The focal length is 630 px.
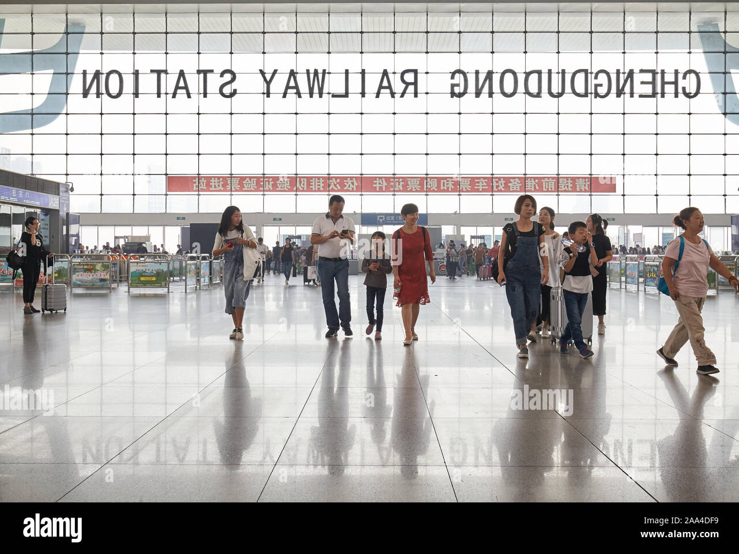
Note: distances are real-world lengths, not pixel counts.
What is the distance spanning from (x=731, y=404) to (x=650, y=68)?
95.2ft

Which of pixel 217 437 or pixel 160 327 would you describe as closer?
pixel 217 437

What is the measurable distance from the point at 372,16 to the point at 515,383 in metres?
27.1

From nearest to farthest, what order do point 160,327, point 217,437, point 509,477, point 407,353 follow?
point 509,477, point 217,437, point 407,353, point 160,327

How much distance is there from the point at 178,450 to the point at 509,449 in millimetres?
1555

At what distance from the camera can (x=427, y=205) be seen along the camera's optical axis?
30.8m

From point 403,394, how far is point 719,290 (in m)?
16.0

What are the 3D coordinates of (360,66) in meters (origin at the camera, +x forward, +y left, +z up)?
(29.33, 0.40, 9.76)

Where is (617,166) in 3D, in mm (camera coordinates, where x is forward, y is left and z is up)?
(29317, -11500, 5145)

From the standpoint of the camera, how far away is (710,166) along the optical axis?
93.7 feet

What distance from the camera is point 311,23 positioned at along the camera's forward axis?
2918cm

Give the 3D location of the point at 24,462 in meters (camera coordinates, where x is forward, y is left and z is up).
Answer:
(2.79, 1.52, -0.82)

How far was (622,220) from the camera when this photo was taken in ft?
99.4

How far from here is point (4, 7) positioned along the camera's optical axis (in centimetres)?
2694

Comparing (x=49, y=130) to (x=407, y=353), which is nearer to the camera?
(x=407, y=353)

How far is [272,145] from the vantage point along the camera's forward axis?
29.6m

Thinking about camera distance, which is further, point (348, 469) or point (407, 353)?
point (407, 353)

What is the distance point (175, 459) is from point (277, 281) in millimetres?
21016

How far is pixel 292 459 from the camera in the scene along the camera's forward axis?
2.85 m

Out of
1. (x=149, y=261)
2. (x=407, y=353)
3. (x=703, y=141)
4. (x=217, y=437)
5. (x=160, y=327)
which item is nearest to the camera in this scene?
(x=217, y=437)

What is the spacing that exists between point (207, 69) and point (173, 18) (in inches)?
104

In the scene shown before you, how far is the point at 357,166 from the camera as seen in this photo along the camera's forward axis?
29705 millimetres

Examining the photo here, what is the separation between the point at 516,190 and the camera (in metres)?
29.6
